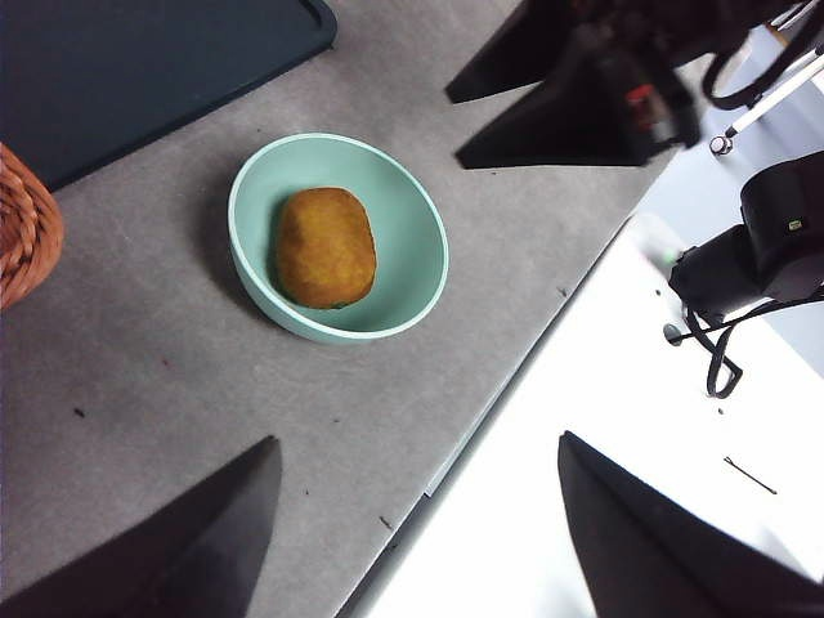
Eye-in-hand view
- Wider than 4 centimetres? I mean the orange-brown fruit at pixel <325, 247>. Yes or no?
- yes
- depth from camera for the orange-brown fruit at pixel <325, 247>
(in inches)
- I'd say 12.2 inches.
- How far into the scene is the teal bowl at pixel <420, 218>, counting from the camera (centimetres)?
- It's about 34.7 centimetres away.
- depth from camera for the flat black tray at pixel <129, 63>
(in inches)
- Approximately 13.5 inches.
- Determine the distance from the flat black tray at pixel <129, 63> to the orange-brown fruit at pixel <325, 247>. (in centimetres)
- Roughly 16.7 centimetres in a straight line.
